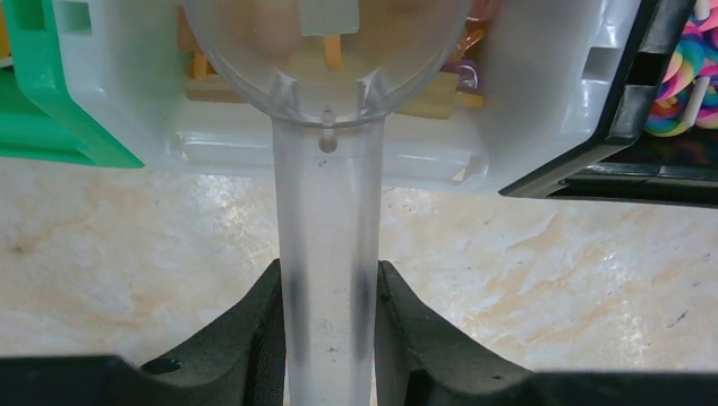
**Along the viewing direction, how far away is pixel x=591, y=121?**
0.114 meters

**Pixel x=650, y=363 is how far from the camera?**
0.264 meters

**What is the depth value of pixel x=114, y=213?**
0.207 meters

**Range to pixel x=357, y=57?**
0.099 meters

